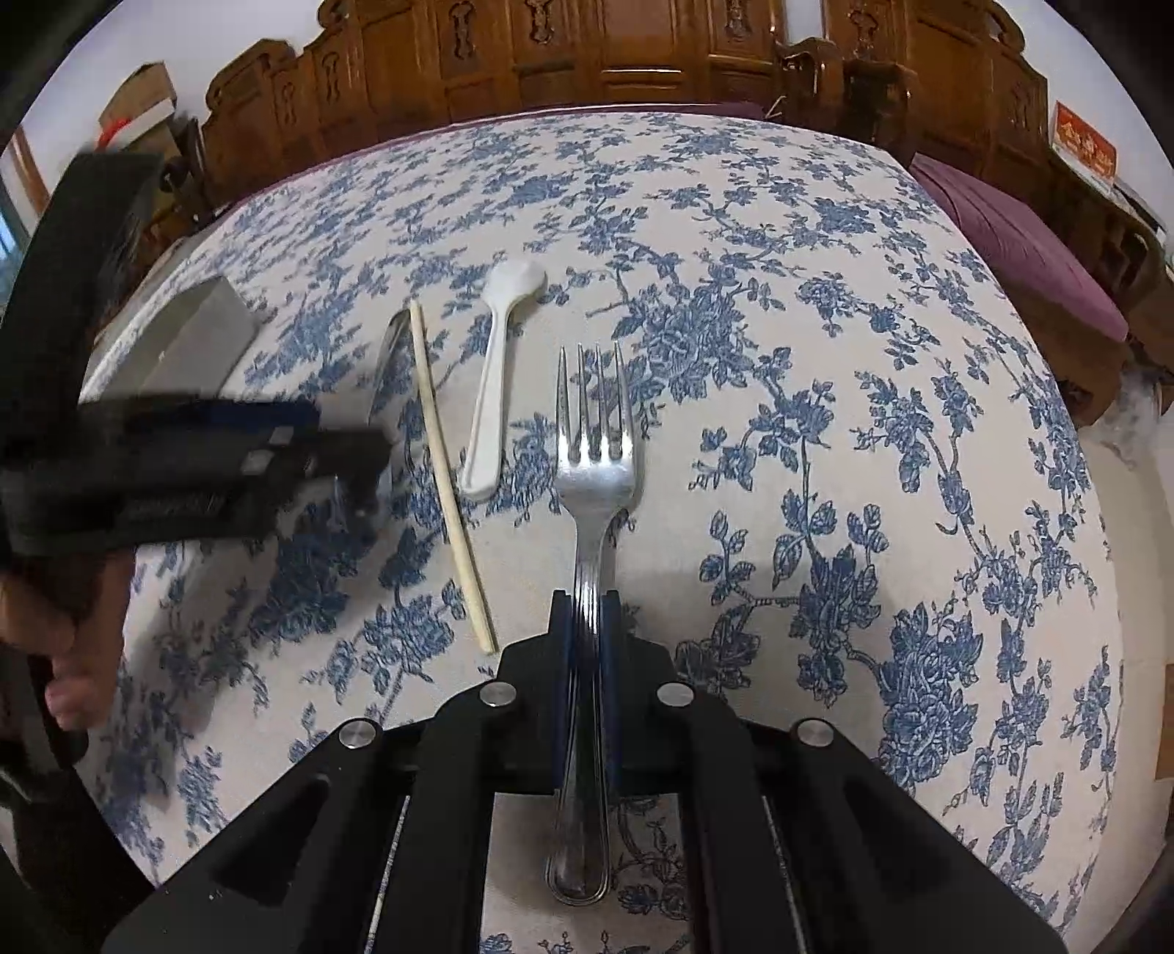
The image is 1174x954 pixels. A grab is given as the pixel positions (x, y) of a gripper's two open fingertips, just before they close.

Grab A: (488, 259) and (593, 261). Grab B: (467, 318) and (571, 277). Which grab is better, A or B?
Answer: B

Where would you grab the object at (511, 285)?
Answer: [[473, 311], [548, 305]]

